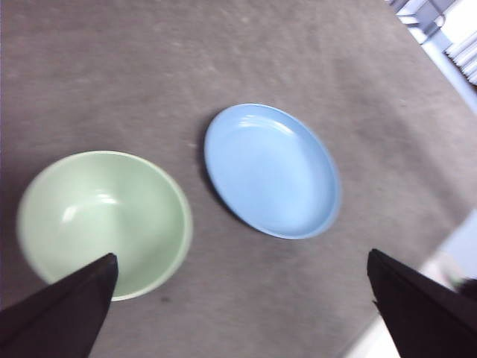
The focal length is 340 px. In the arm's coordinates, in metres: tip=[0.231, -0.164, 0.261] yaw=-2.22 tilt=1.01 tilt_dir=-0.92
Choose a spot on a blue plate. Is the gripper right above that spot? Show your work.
Blue plate: at (270, 169)
Going straight down, the gripper lands at: (141, 352)
Offset right in the image ≈ 0.137 m
Offset up in the image ≈ 0.232 m
Image right, in the arm's axes = (cos(yaw), sin(yaw)) = (cos(-2.22), sin(-2.22)) = (-0.605, -0.797)
Image up, in the arm's axes = (-sin(yaw), cos(yaw)) = (0.797, -0.605)
Move = offset right × image right + offset up × image up = 0.137 × (-0.605, -0.797) + 0.232 × (0.797, -0.605) = (0.102, -0.250) m
New position = tip + move = (0.231, -0.164) + (0.102, -0.250) = (0.333, -0.414) m
Length of the move = √(0.102² + (-0.250)²) = 0.270 m
Lined up (within 0.02 m)? 0.270 ≥ 0.02, so no
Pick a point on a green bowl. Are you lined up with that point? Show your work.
Green bowl: at (95, 204)
Going straight down, the gripper lands at: (141, 352)
Offset right in the image ≈ -0.071 m
Offset up in the image ≈ 0.133 m
Image right, in the arm's axes = (cos(yaw), sin(yaw)) = (cos(-2.22), sin(-2.22)) = (-0.605, -0.797)
Image up, in the arm's axes = (-sin(yaw), cos(yaw)) = (0.797, -0.605)
Move = offset right × image right + offset up × image up = -0.071 × (-0.605, -0.797) + 0.133 × (0.797, -0.605) = (0.149, -0.024) m
New position = tip + move = (0.231, -0.164) + (0.149, -0.024) = (0.380, -0.188) m
Length of the move = √(0.149² + (-0.024)²) = 0.151 m
Lined up (within 0.02 m)? 0.151 ≥ 0.02, so no
